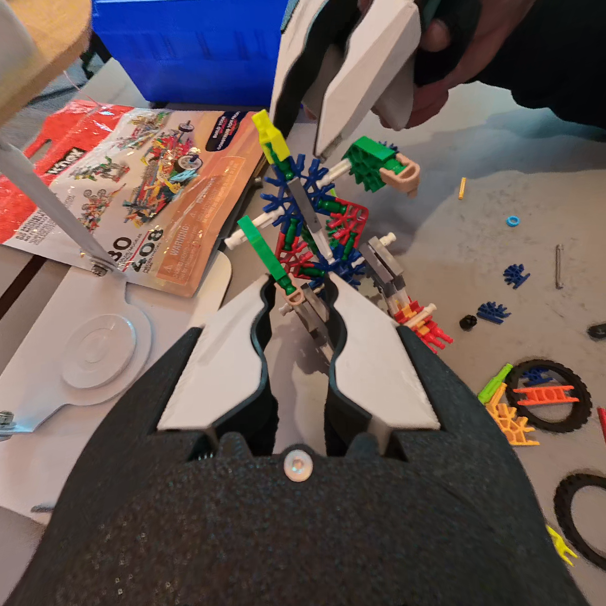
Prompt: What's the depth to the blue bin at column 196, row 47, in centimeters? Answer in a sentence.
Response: The blue bin at column 196, row 47 lies at roughly 28.7 centimetres from the camera.

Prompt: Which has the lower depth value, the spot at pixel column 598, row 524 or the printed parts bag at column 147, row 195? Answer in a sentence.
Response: Of the printed parts bag at column 147, row 195 and the spot at pixel column 598, row 524, the one nearer the lens is the spot at pixel column 598, row 524.

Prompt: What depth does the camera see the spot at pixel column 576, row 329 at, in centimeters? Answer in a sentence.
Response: From the viewpoint of this photo, the spot at pixel column 576, row 329 is 18.5 centimetres away.

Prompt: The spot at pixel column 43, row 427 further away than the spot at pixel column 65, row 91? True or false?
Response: false

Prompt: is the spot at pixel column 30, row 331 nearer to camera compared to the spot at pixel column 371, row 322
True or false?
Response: false

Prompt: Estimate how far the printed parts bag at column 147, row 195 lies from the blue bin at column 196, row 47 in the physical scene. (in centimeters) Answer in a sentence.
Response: Measured in 3D, the distance from the blue bin at column 196, row 47 to the printed parts bag at column 147, row 195 is 17.6 centimetres.

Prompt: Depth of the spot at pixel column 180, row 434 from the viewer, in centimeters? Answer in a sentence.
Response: Seen from the camera, the spot at pixel column 180, row 434 lies at a depth of 6.1 centimetres.

